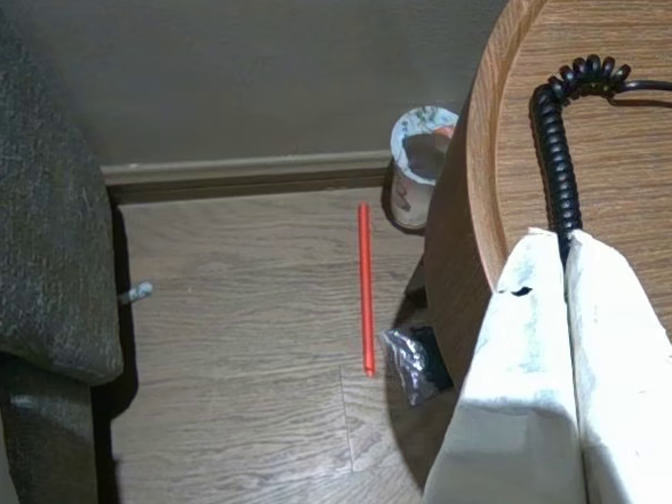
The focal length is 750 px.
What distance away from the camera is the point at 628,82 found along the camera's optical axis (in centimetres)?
37.8

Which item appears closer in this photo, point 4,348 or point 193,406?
point 4,348

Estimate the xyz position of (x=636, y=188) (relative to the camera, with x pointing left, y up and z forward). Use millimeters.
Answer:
(-160, 35, 374)

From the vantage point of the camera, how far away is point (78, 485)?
71.6cm

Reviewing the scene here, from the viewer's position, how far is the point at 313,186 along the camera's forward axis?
1.03 m

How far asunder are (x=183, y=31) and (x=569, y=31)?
0.39m

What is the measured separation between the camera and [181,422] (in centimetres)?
93.4

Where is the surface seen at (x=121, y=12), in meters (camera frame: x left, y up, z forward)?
(0.170, 0.196, 0.663)

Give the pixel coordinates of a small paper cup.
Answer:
(421, 164)

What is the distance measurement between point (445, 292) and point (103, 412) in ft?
2.10

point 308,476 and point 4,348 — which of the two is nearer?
point 4,348

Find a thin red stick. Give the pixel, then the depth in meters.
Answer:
[365, 289], 0.998 meters

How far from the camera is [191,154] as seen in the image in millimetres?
942

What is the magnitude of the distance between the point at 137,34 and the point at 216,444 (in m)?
0.48

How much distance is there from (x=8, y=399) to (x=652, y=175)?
0.49 m

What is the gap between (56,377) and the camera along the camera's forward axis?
27.40 inches

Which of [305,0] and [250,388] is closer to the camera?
[305,0]

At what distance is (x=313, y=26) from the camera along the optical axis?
2.305ft

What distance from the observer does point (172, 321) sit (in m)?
0.98
